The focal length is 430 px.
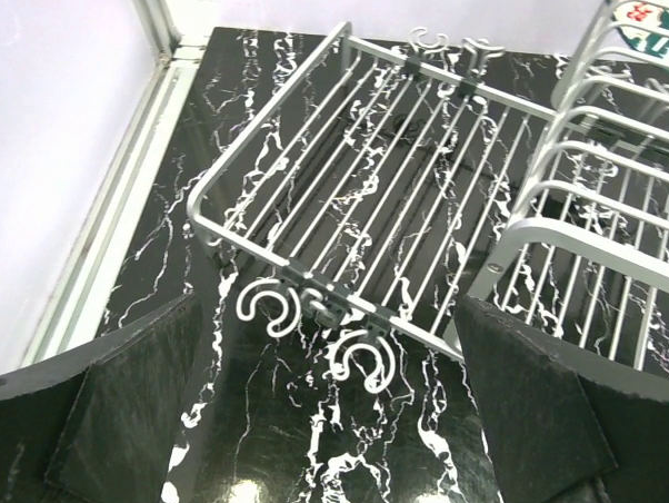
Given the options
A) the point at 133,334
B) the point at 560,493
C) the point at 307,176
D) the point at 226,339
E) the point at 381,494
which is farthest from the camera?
the point at 307,176

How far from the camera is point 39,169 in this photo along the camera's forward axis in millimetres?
435

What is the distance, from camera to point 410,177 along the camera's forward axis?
19.66 inches

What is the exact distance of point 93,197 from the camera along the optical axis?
1.703ft

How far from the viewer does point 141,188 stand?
495mm

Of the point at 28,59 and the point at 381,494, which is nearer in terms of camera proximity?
the point at 381,494

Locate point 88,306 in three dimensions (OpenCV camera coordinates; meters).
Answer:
(-0.242, 0.054, 0.424)

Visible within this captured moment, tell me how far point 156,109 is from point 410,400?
0.481 m

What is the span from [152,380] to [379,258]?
35.3 cm

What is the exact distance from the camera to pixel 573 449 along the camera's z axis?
0.078 metres

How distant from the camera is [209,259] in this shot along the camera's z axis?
0.444 m

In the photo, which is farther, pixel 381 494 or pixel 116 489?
pixel 381 494

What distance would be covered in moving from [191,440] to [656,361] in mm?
426

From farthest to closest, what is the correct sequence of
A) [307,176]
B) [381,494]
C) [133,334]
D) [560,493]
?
1. [307,176]
2. [381,494]
3. [133,334]
4. [560,493]

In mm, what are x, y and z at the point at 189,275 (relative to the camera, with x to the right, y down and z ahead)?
(-146, 24, 436)

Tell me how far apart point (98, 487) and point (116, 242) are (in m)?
0.428

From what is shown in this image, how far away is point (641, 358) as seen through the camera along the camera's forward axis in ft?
1.305

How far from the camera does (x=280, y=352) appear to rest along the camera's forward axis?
1.310ft

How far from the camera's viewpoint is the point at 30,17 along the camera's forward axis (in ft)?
1.318

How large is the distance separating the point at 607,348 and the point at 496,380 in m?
0.366

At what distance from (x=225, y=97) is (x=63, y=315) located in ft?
1.047

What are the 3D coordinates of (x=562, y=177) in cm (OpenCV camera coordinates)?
(26.8, -8.7, 50.2)

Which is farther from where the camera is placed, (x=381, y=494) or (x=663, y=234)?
(x=663, y=234)
